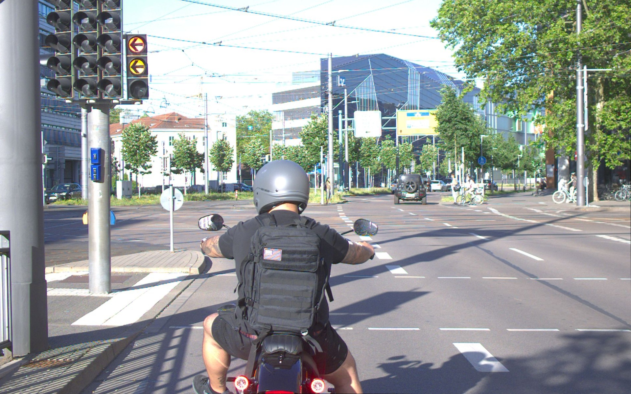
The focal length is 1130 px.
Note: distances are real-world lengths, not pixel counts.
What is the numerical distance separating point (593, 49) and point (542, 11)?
363 cm

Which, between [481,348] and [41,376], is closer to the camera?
[41,376]

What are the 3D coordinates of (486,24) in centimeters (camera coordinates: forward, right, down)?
(6518, 1001, -972)

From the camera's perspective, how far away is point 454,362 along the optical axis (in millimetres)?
9304

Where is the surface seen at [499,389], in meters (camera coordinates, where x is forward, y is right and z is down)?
(8.20, 1.35, 1.43)

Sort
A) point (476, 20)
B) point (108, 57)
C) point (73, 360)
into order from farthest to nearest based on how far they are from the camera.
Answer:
point (476, 20) → point (108, 57) → point (73, 360)

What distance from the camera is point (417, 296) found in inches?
570

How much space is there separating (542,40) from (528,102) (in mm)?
5536

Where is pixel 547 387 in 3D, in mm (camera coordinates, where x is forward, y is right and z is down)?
(8239, 1710, 1418)

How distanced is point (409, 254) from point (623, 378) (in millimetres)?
13022

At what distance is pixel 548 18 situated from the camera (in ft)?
199

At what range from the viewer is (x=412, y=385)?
8341 millimetres

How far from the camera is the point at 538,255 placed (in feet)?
71.3

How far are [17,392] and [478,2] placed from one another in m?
60.9

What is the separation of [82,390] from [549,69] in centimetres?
5992

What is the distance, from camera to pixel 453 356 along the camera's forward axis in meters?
9.76

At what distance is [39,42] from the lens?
8816 millimetres

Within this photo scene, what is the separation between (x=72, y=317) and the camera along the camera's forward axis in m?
11.8

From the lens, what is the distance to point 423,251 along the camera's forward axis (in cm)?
2261

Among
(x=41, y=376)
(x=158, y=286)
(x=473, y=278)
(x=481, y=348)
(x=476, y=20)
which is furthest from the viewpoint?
(x=476, y=20)

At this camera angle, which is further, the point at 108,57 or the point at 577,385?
the point at 108,57

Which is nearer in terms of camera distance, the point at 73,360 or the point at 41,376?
the point at 41,376

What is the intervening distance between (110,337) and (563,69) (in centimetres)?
5734
